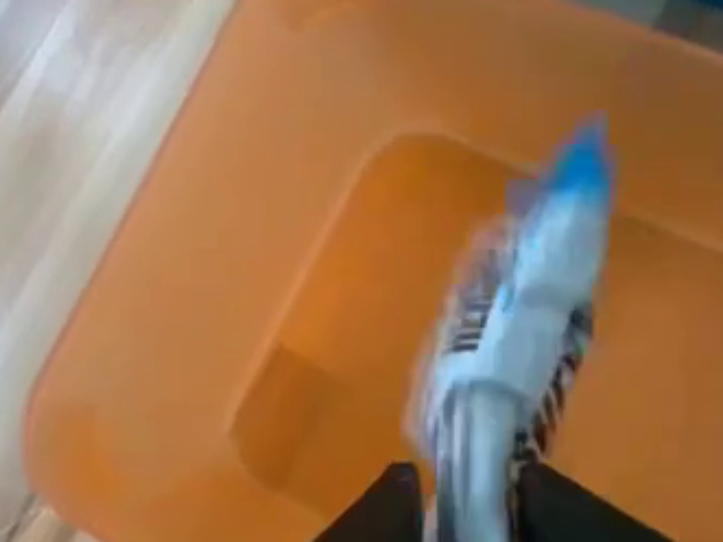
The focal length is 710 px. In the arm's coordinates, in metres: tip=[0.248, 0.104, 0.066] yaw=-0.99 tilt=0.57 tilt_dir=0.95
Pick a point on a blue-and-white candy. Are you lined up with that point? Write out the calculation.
Blue-and-white candy: at (510, 344)
Spot straight below the gripper: (471, 493)
Gap right in the image ≈ 0.008 m
Gap up in the image ≈ 0.021 m
Image right, in the arm's axes = (cos(yaw), sin(yaw)) = (cos(-0.99), sin(-0.99)) = (0.549, -0.836)
Image up, in the arm's axes = (-sin(yaw), cos(yaw)) = (0.836, 0.549)
Move = gap right · image right + gap up · image up = 0.008 · (0.549, -0.836) + 0.021 · (0.836, 0.549) = (0.022, 0.005) m
Goal = tip + move = (0.248, 0.104) + (0.022, 0.005) = (0.270, 0.109) m
Length of the move = √(0.022² + 0.005²) = 0.023 m
Lined up (within 0.02 m)? 0.023 ≥ 0.02, so no
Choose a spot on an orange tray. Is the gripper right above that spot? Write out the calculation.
Orange tray: at (184, 363)
Spot straight below the gripper: (471, 493)
Gap right in the image ≈ -0.075 m
Gap up in the image ≈ 0.031 m
Image right, in the arm's axes = (cos(yaw), sin(yaw)) = (cos(-0.99), sin(-0.99)) = (0.549, -0.836)
Image up, in the arm's axes = (-sin(yaw), cos(yaw)) = (0.836, 0.549)
Move = gap right · image right + gap up · image up = -0.075 · (0.549, -0.836) + 0.031 · (0.836, 0.549) = (-0.015, 0.080) m
Goal = tip + move = (0.248, 0.104) + (-0.015, 0.080) = (0.233, 0.184) m
Length of the move = √((-0.015)² + 0.080²) = 0.081 m
Lined up (within 0.02 m)? 0.081 ≥ 0.02, so no
